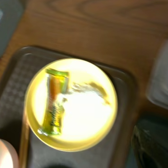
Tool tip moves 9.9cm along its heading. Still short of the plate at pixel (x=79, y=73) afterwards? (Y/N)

Y.

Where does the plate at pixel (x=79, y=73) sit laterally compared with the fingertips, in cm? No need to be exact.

Best guess: 3cm right.

